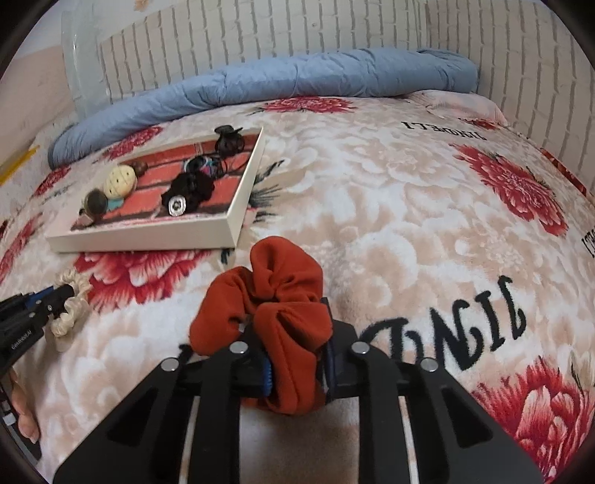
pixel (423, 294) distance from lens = 15 centimeters
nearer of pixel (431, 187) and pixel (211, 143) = Pixel (431, 187)
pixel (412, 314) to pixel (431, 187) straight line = 18 centimeters
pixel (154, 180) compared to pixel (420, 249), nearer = Pixel (420, 249)
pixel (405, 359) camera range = 12 centimeters
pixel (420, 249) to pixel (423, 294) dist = 5 centimeters
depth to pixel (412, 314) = 14 centimeters
